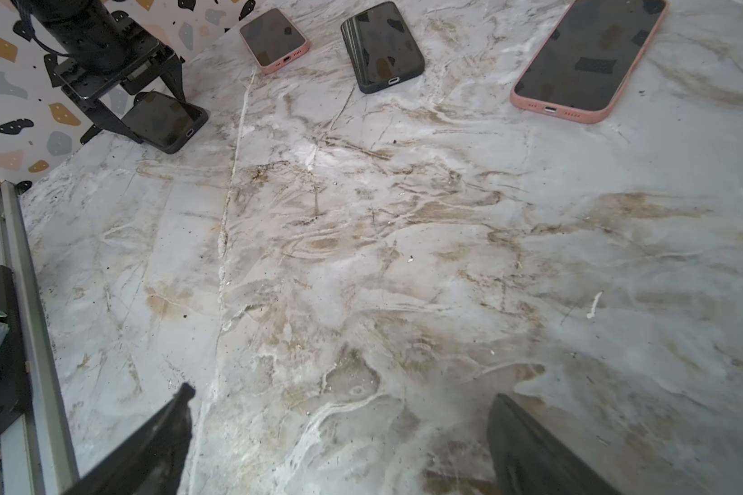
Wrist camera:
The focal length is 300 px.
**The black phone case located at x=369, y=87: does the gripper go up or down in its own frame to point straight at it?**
up

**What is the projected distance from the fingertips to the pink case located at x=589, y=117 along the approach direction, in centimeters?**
18.8 cm

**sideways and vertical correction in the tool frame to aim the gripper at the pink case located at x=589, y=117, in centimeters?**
19.7 cm right, then 5.9 cm up

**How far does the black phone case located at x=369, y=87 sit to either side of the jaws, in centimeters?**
3.6 cm right

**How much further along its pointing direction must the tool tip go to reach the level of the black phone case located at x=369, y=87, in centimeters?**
30.4 cm

